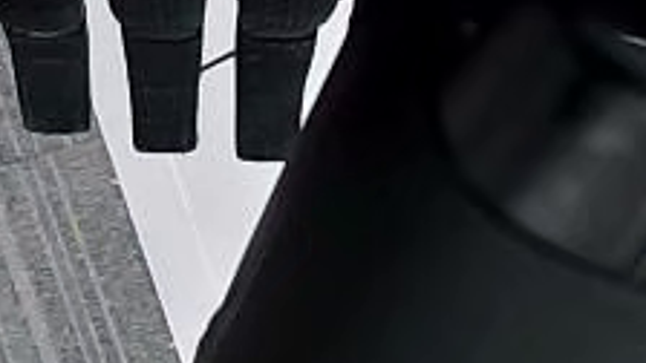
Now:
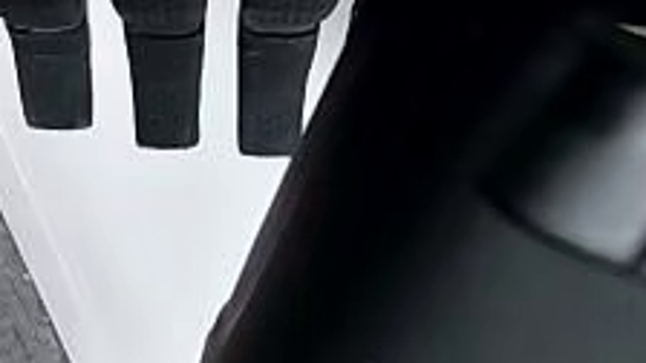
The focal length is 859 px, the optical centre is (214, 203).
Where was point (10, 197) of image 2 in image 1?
[174, 269]
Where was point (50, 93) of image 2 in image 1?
on the gripper
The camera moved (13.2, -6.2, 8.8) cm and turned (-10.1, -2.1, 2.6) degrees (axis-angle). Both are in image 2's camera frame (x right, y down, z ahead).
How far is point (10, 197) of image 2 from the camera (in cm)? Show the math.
Same point in image 1: (174, 269)
Lens distortion: small
With the camera's turn undone = (174, 269) rotated by (10.1, 2.1, -2.6) degrees = (205, 118)
Shift in x = 205 − 10 = 195 px
Pixels from centre = 205 − 214 = -9 px
Depth = (focal length × move right − pixels from centre × move ahead) ÷ shift = (859 × 13.2 − (-9) × 8.8) ÷ 195 = (11338.8 − (-79.2)) ÷ 195 = 11418 ÷ 195 = 58.6 cm
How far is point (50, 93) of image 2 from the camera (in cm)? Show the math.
Same point in image 1: it moves with the camera, so can't triangulate
Depth ≈ 16.3 cm
